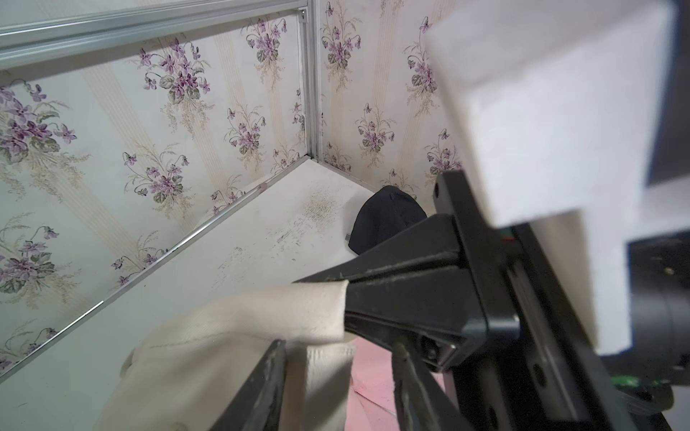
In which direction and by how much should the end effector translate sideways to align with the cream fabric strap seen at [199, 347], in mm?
left 60 millimeters
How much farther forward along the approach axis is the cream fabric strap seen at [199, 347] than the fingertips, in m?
0.006 meters
